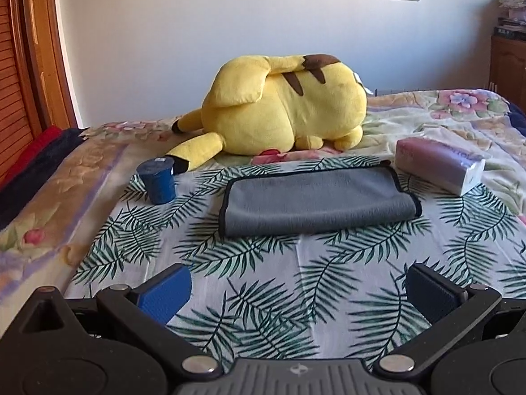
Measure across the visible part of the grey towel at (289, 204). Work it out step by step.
True span ≈ 28.0 cm
Endpoints: (221, 210), (409, 194)
Span in pixels = √((409 − 221)² + (210 − 194)²) = 189 px
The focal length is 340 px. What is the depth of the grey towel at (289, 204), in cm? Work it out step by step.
Depth = focal length × true span / span in pixels = 340 × 28.0 / 189 = 50.4 cm
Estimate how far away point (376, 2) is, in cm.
152.5
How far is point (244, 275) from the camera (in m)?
0.397
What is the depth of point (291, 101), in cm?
72.8
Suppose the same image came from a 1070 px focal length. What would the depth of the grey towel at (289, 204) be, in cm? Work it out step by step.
Depth = focal length × true span / span in pixels = 1070 × 28.0 / 189 = 158.5 cm
